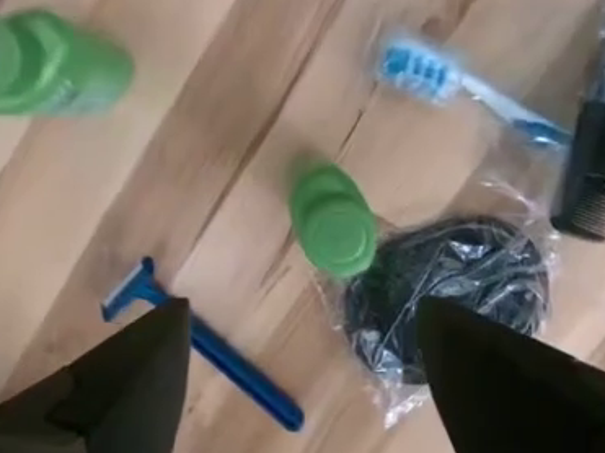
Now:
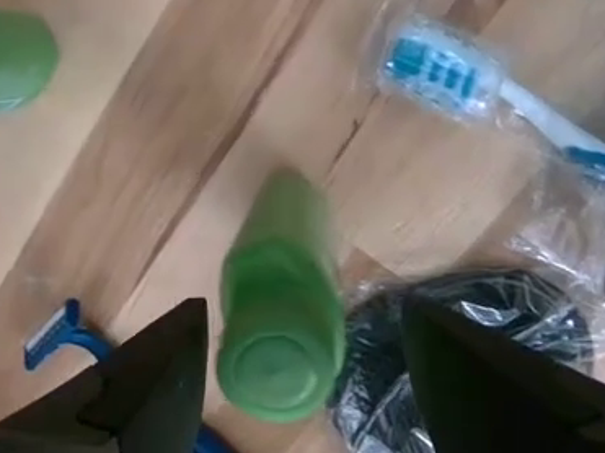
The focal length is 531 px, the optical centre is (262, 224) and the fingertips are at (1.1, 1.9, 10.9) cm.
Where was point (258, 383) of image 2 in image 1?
[331, 247]
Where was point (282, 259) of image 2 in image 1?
[334, 184]
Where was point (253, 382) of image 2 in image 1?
[328, 245]
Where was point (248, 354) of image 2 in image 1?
[322, 225]
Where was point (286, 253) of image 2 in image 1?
[337, 178]
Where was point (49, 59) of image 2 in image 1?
[128, 71]
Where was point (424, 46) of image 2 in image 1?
[408, 50]
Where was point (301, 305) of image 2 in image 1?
[356, 200]
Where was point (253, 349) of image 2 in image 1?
[325, 221]
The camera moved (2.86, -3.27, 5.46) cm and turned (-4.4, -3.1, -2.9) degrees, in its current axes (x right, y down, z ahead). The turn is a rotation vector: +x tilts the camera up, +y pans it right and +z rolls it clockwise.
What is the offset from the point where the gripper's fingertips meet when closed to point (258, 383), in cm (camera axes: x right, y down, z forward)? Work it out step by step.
Same point in image 1: (331, 247)
Lens distortion: small
With the camera's turn undone = (331, 247) rotated by (4.4, 3.1, 2.9) degrees = (360, 210)
Disparity in y = 210 - 383 = -173 px
Pixels from centre = 210 - 224 = -14 px
Depth = (focal length * move down - pixels from centre * move ahead) / disparity = (531 * (-3.27) - (-14) * 5.46) / (-173) = (-1736.37 - (-76.44)) / (-173) = -1659.93 / (-173) = 9.6 cm
Right of the camera = (x - centre x) * depth / focal length = (258 - 262) * 9.6 / 531 = -0.1 cm
Down from the camera = (y - centre y) * depth / focal length = (383 - 224) * 9.6 / 531 = 2.9 cm
From the fingertips = (right, down, depth) - fingertips = (-0.1, 2.9, 9.6) - (1.1, 1.9, 10.9) = (-1.2, 1.0, -1.3) cm
Between the fingers? yes
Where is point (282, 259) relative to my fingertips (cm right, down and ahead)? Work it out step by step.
Same point in image 1: (334, 184)
Lens distortion: small
With the camera's turn undone = (334, 184) rotated by (4.4, 3.1, 2.9) degrees = (367, 147)
Disparity in y = 147 - 259 = -112 px
Pixels from centre = 147 - 224 = -77 px
Depth = (focal length * move down - pixels from centre * move ahead) / disparity = (531 * (-3.27) - (-77) * 5.46) / (-112) = (-1736.37 - (-420.42)) / (-112) = -1315.95 / (-112) = 11.7 cm
Right of the camera = (x - centre x) * depth / focal length = (282 - 262) * 11.7 / 531 = 0.4 cm
Down from the camera = (y - centre y) * depth / focal length = (259 - 224) * 11.7 / 531 = 0.8 cm
From the fingertips = (right, down, depth) - fingertips = (0.4, 0.8, 11.7) - (1.1, 1.9, 10.9) = (-0.7, -1.1, 0.8) cm
Between the fingers? maybe
